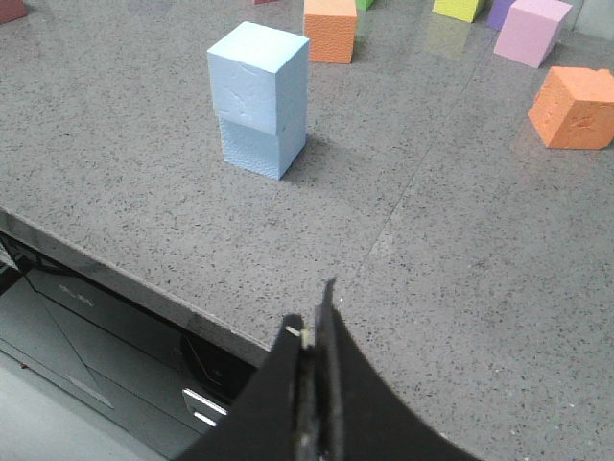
[request] I need to know which of the point at (541, 208) and the point at (131, 288) is farther from the camera. Return JSON.
[reply] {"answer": "point at (541, 208)"}
[request] I need to know which of the point at (606, 36) and the point at (252, 106) is farther from the camera. Return JSON.
[reply] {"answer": "point at (606, 36)"}
[request] I need to know which of the point at (572, 78) and the point at (461, 92) is farther from the camera. Return JSON.
[reply] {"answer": "point at (461, 92)"}
[request] Find the depth of the point at (120, 80). (in centimeters) Return JSON.
[reply] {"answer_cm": 53.7}
[request] The point at (252, 106) to the point at (572, 78), how far? (in centimeters) Return JSON.
[reply] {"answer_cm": 32.3}
[request] Estimate the distance that separates the point at (131, 288) and the point at (461, 92). (in centimeters) Return JSON.
[reply] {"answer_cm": 41.8}
[request] Estimate how far the point at (120, 80) lies from the point at (606, 36) in the physical scene. (in centimeters) Return JSON.
[reply] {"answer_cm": 65.2}
